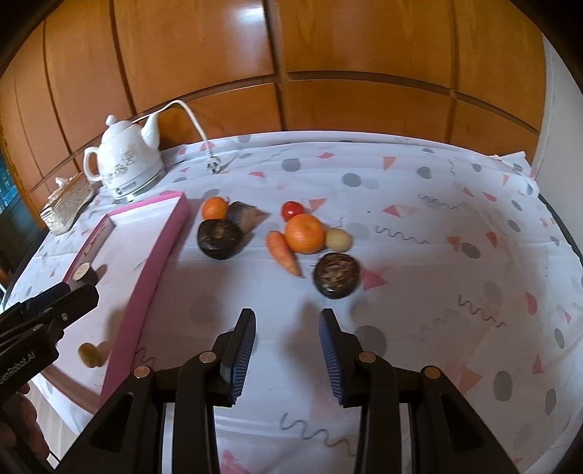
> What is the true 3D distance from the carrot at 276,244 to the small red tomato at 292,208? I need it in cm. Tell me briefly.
Around 5.7cm, point to point.
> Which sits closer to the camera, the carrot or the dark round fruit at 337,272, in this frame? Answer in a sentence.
The dark round fruit is nearer the lens.
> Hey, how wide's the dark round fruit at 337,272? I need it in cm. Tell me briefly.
Best guess: 4.0cm.
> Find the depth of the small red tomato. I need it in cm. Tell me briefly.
25.4cm.
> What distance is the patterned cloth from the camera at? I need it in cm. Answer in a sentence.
I'd say 17.8cm.
